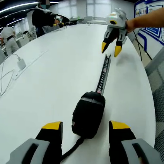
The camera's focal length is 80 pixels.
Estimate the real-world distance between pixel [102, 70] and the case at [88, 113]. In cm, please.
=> 20.0
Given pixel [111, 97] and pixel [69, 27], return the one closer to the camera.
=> pixel [111, 97]
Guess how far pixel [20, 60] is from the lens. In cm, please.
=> 32.5
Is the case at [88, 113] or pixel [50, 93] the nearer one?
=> case at [88, 113]
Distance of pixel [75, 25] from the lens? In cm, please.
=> 134.9
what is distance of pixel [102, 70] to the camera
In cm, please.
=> 27.7
